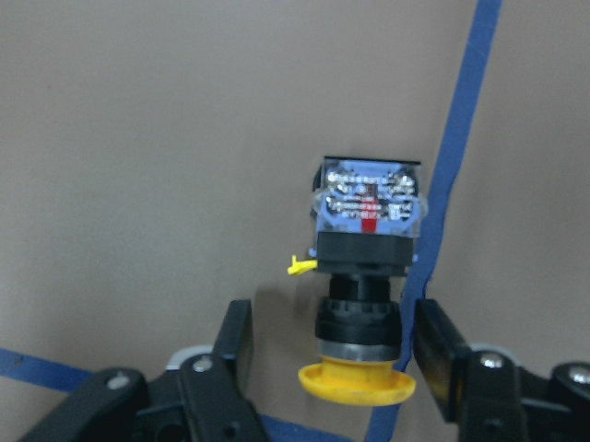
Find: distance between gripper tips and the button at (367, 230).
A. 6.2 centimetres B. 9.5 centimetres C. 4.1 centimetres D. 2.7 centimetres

C

